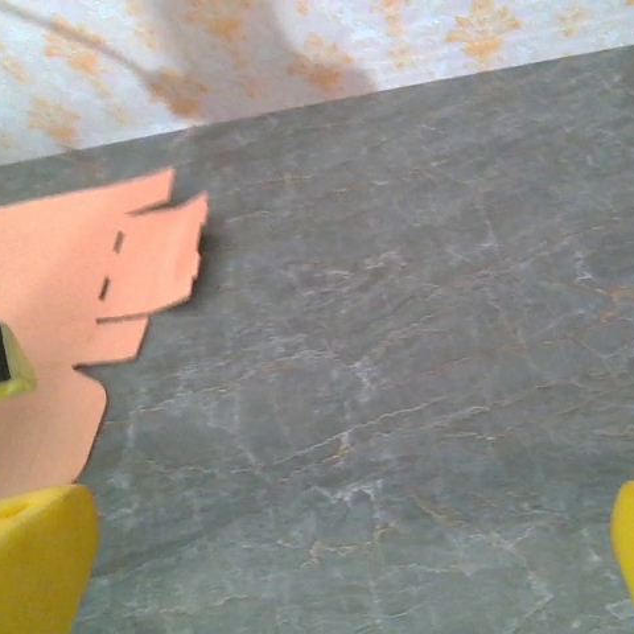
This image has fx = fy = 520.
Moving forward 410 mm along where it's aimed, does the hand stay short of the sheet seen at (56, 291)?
Nope
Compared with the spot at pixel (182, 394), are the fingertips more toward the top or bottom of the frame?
Bottom
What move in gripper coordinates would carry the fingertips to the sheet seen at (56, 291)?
239 mm left / 93 mm down / 311 mm forward
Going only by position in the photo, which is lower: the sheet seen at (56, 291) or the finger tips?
The finger tips
